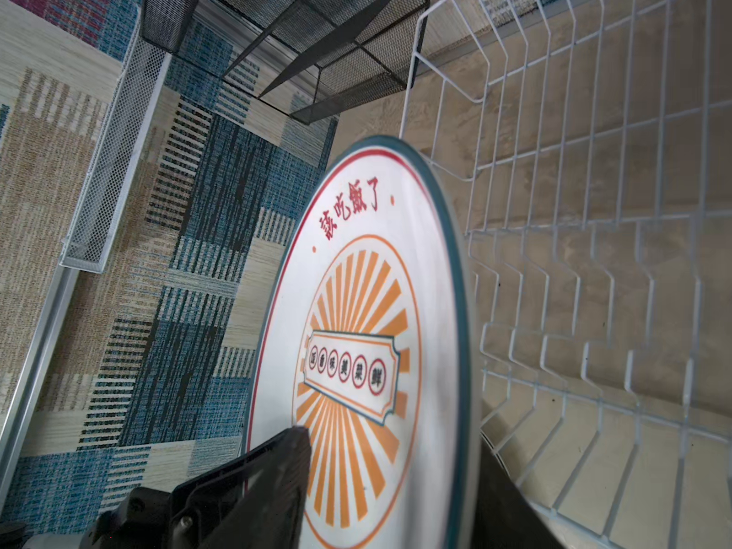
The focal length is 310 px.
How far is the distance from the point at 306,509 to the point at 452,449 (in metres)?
0.100

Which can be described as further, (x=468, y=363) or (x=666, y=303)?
(x=666, y=303)

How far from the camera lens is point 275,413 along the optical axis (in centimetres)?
19.7

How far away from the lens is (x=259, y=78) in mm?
707

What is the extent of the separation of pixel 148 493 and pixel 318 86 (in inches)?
27.55

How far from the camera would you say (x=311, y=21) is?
0.557m

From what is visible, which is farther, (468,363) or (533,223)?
(533,223)

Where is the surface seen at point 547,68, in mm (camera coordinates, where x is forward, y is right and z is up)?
(354, 218, 231)

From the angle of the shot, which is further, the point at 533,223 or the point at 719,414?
the point at 533,223

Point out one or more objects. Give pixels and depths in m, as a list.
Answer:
- round white sunburst plate (376, 294): 0.124 m

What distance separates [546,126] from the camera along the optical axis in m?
0.344

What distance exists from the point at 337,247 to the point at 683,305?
27.6 centimetres

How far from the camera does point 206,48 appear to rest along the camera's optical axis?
643mm

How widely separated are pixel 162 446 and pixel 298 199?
0.611 metres

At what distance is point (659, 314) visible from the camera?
239mm

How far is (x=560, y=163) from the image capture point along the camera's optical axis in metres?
0.318

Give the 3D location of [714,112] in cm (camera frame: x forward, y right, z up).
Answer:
(23.6, 28.7, 12.5)

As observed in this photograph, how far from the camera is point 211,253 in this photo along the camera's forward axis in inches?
27.83
